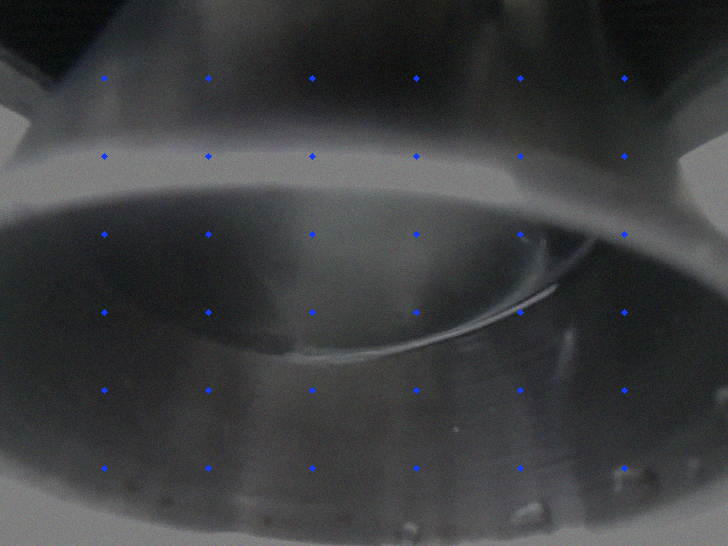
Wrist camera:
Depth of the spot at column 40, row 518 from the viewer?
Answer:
35.8 centimetres
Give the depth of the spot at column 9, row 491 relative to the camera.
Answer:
37.2 centimetres
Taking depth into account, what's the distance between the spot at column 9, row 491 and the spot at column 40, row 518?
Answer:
3.4 centimetres
